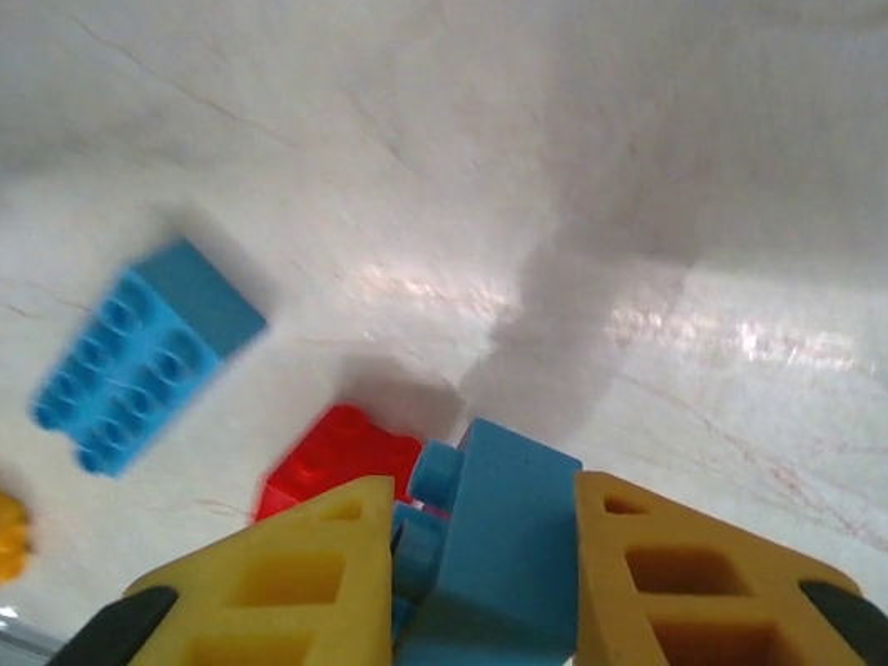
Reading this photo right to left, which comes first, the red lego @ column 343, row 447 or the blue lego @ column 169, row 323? the red lego
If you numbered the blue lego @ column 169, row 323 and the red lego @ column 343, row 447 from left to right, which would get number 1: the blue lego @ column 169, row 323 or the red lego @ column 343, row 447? the blue lego
